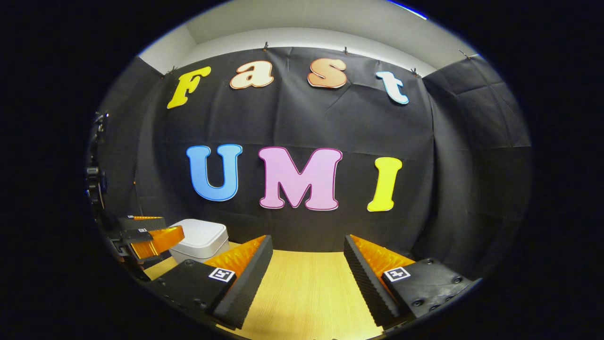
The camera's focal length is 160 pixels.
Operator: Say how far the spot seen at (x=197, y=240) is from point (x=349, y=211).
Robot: 61.6 centimeters
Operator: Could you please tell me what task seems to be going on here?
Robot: No clear task is visible
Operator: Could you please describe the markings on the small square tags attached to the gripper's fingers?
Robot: The tags have black-and-white square patterns, like fiducial markers.
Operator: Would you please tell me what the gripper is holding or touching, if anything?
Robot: Nothing; it's open and empty
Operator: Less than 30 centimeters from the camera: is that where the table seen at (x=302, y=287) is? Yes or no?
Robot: no
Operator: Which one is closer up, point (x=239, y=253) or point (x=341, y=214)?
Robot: point (x=239, y=253)
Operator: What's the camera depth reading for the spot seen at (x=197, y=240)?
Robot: 30.9 centimeters
